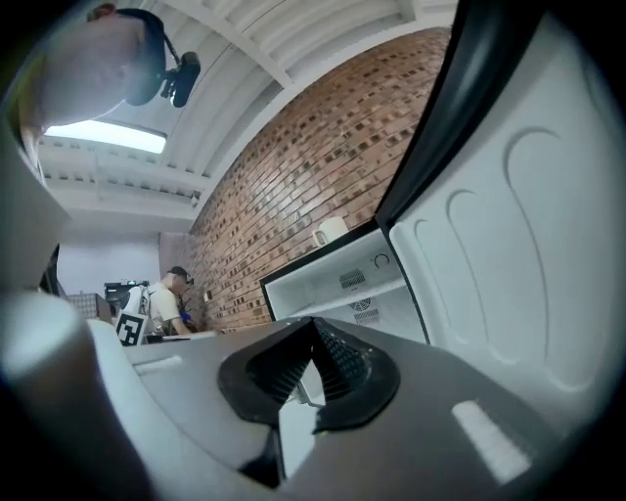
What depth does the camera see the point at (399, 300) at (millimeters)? 402 mm.
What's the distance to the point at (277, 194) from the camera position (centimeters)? 88.6 cm.
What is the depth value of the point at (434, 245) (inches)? 4.9 in.
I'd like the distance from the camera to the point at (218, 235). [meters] 1.281 m.
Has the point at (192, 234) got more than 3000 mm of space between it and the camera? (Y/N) N.
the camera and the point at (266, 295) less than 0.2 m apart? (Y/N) N.
